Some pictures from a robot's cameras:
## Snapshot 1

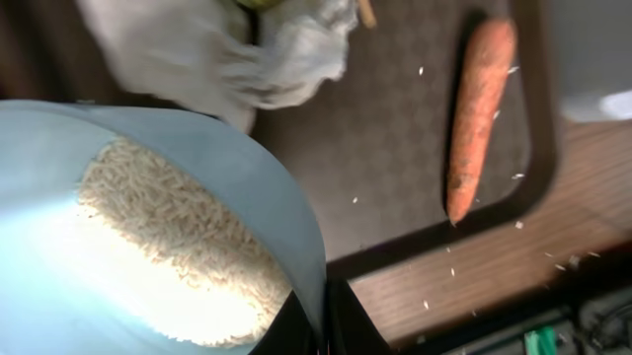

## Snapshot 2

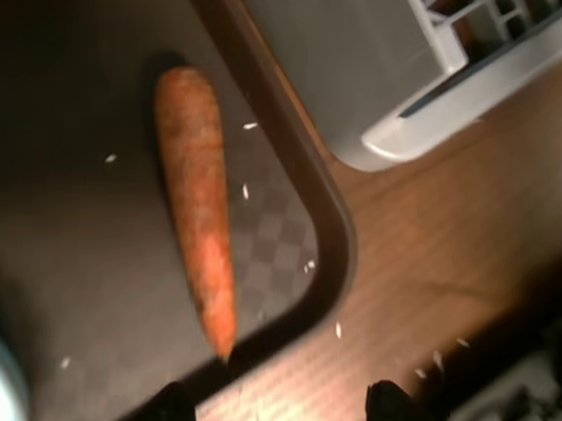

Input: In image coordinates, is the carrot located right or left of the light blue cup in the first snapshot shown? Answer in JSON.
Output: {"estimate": "right"}
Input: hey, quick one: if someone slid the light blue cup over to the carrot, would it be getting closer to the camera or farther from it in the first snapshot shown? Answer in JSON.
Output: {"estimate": "farther"}
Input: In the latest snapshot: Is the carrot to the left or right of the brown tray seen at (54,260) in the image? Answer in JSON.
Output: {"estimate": "right"}
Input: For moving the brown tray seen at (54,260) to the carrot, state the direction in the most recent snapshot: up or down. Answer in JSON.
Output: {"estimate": "up"}
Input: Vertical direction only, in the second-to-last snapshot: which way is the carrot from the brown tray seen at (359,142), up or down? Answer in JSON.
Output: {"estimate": "up"}
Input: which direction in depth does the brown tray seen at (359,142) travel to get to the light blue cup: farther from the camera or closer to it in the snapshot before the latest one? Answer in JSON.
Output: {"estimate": "closer"}
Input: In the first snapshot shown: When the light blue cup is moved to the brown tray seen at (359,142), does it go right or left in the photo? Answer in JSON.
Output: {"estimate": "right"}
